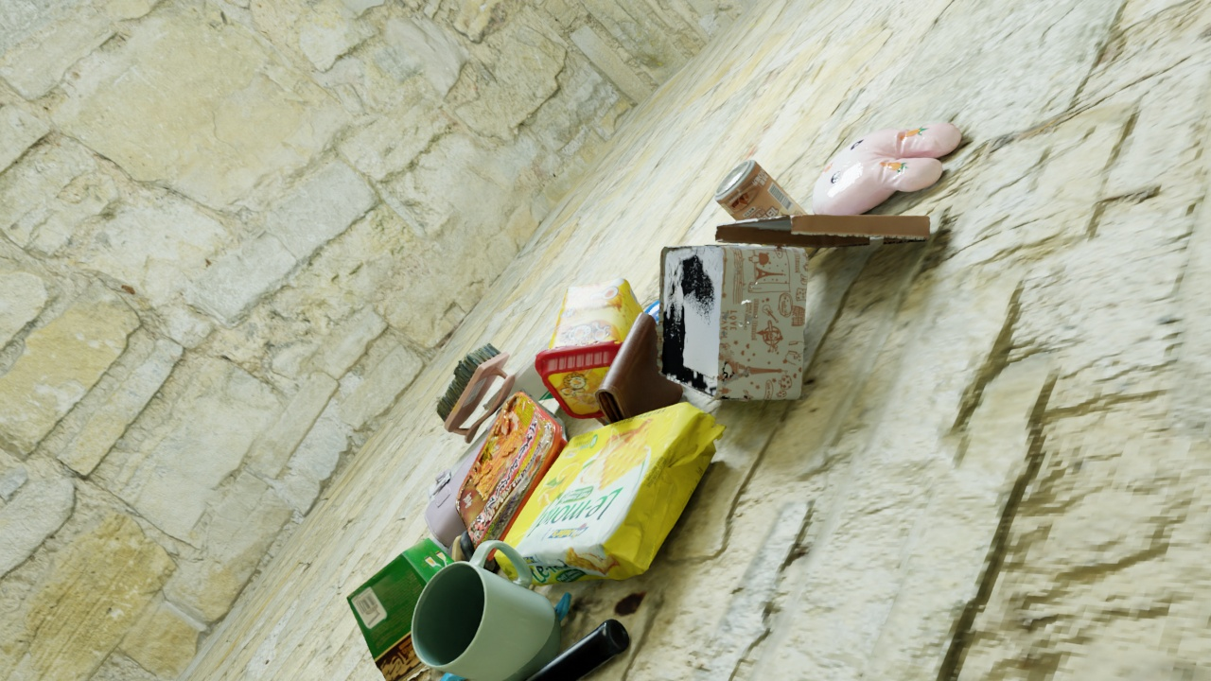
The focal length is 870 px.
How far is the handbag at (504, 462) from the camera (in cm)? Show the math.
Endpoints: (557, 405), (434, 540)
Real span ≈ 23.6 cm
Apparent span = √((557 - 434)² + (540 - 405)²) = 183 px
Depth = focal length × real span / apparent span = 870 × 23.6 / 183 = 112.2 cm
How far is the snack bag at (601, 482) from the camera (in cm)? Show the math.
Endpoints: (673, 404), (565, 583)
Real span ≈ 19.0 cm
Apparent span = √((673 - 565)² + (583 - 404)²) = 209 px
Depth = focal length × real span / apparent span = 870 × 19.0 / 209 = 79.1 cm
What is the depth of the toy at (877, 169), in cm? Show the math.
Endpoints: (812, 195), (961, 135)
Real span ≈ 16.1 cm
Apparent span = √((961 - 812)² + (195 - 135)²) = 161 px
Depth = focal length × real span / apparent span = 870 × 16.1 / 161 = 87.0 cm
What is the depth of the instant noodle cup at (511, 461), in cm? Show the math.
Endpoints: (547, 410), (466, 535)
Real span ≈ 16.9 cm
Apparent span = √((547 - 466)² + (535 - 410)²) = 149 px
Depth = focal length × real span / apparent span = 870 × 16.9 / 149 = 98.7 cm
